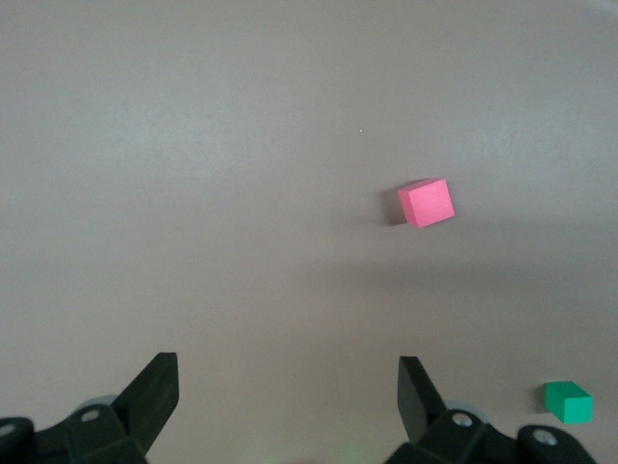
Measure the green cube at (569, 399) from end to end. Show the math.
Actual size ≈ 7.4 cm
Edge pixels: (569, 381), (569, 423)
Size in the image = 423 − 381 = 42 px
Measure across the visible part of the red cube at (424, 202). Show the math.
Actual size ≈ 7.0 cm
Edge pixels: (404, 208), (449, 196)
Size in the image = √((449 − 404)² + (208 − 196)²) = 47 px
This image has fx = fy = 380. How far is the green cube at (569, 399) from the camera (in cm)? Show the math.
Depth = focal length × actual size / size in the image = 380 × 7.4 / 42 = 67.0 cm
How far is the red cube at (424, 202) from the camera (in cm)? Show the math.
Depth = focal length × actual size / size in the image = 380 × 7.0 / 47 = 56.6 cm
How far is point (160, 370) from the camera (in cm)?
13.5
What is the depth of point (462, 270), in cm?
65.0
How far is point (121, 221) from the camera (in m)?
0.619
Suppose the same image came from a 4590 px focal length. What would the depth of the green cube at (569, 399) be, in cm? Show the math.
Depth = focal length × actual size / size in the image = 4590 × 7.4 / 42 = 808.7 cm
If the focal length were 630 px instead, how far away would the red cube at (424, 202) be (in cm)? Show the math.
Depth = focal length × actual size / size in the image = 630 × 7.0 / 47 = 93.8 cm
